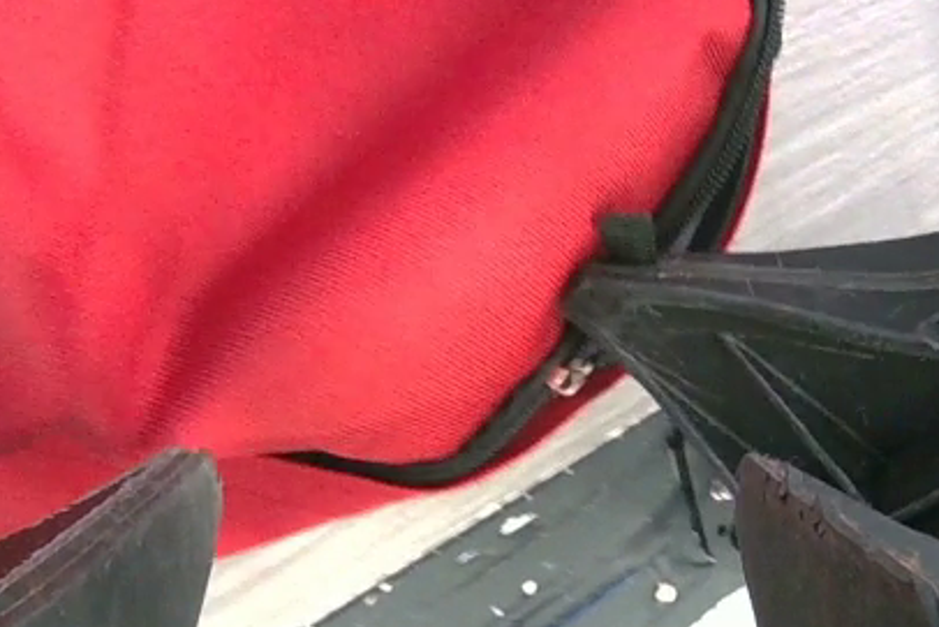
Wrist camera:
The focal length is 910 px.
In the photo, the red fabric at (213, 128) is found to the left of the gripper.
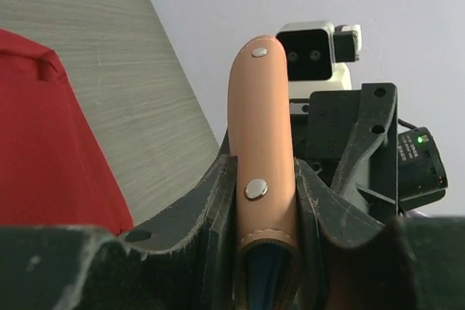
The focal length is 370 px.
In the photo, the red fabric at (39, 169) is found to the left of the gripper.
